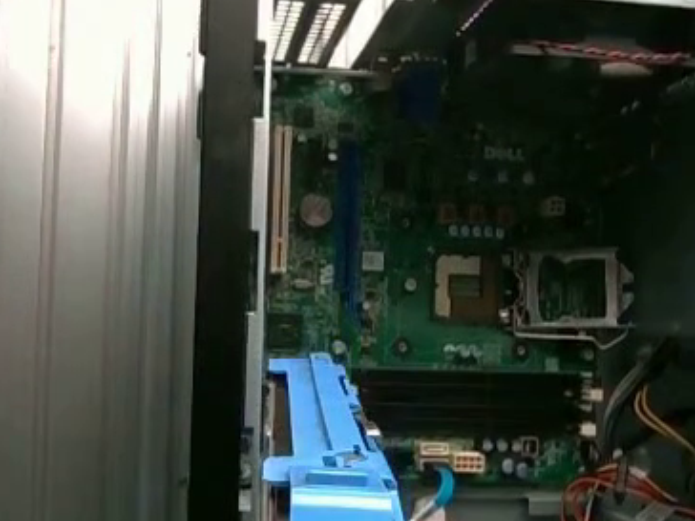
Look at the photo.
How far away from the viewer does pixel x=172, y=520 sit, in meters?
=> around 0.443 meters
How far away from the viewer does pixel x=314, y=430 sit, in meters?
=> around 0.165 meters
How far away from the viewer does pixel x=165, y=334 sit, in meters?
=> around 0.450 meters
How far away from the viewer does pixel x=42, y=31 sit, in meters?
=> around 0.448 meters
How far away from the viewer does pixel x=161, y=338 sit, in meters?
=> around 0.450 meters
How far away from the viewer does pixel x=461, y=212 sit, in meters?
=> around 0.476 meters
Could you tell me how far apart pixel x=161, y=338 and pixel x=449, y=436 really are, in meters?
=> around 0.185 meters
